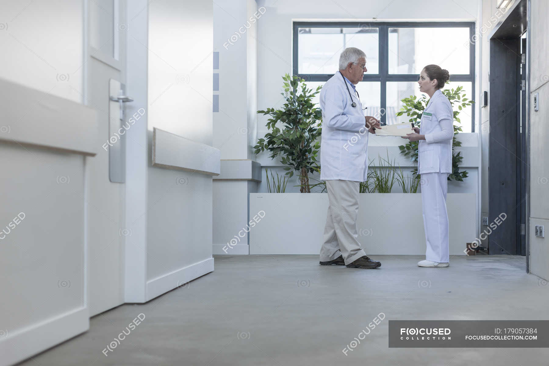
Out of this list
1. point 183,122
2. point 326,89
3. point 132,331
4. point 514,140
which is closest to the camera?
point 132,331

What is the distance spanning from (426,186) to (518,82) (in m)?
1.74

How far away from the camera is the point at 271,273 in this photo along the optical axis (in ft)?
10.7

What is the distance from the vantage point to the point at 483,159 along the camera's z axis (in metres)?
4.87

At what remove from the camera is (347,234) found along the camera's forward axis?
3430 millimetres

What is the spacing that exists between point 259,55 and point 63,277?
12.8ft

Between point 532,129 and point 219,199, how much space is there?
265 cm

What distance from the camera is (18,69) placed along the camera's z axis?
4.94 feet

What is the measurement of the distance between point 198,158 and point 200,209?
0.38m

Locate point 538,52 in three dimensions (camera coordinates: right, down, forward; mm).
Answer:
(1663, -819, 3090)

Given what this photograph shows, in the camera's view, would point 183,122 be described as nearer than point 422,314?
No

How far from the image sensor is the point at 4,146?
56.4 inches

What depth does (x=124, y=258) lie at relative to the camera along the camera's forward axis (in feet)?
7.57

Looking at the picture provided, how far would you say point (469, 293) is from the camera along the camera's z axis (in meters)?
2.49

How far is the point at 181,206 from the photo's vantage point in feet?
9.23

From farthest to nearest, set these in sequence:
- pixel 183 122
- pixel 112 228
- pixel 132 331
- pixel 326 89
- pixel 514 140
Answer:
1. pixel 514 140
2. pixel 326 89
3. pixel 183 122
4. pixel 112 228
5. pixel 132 331

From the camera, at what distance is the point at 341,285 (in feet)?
8.98

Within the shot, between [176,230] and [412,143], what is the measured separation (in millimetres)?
2930

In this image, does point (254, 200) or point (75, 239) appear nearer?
point (75, 239)

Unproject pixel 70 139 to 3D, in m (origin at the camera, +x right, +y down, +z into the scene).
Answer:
(-0.71, -0.15, 1.72)

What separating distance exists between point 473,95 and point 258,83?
90.7 inches

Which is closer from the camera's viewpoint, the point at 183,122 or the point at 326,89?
the point at 183,122

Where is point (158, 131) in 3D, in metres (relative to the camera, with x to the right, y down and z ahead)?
(-0.57, -0.25, 2.41)
